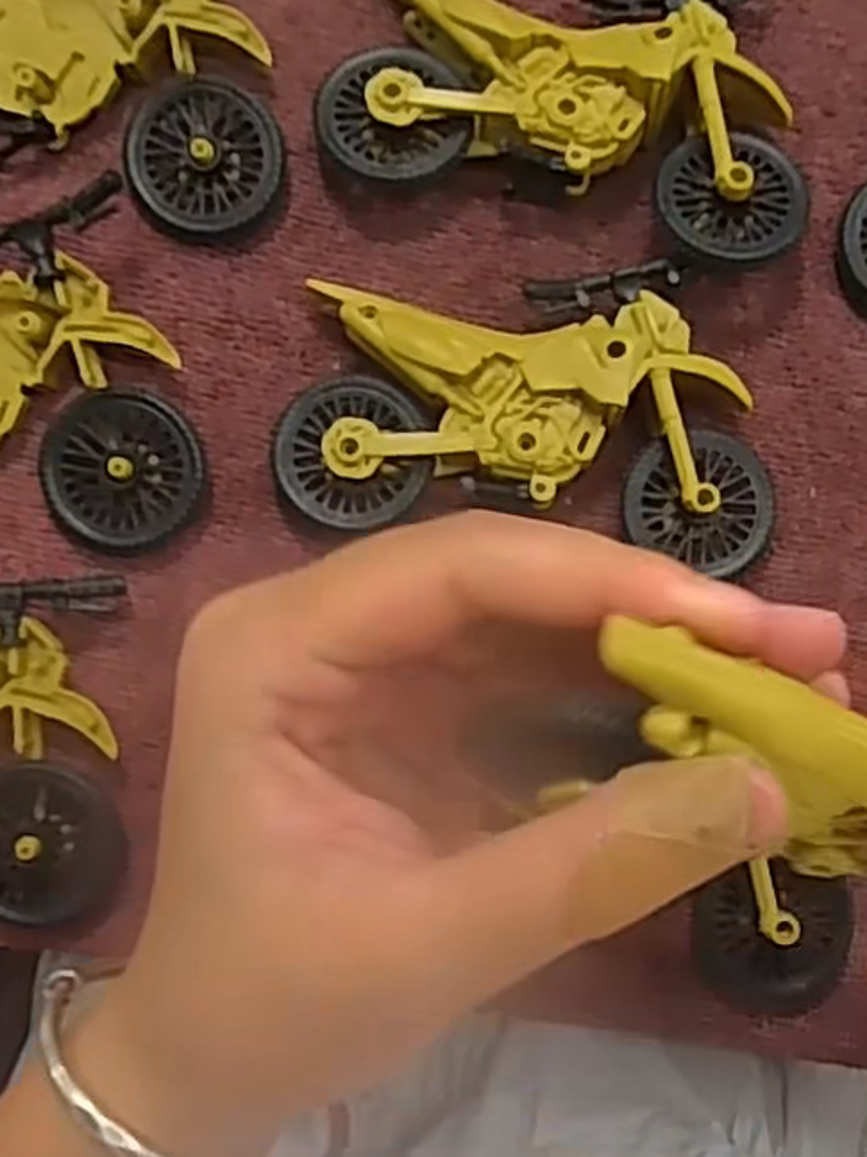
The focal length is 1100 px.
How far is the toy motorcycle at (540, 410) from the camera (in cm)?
26.4
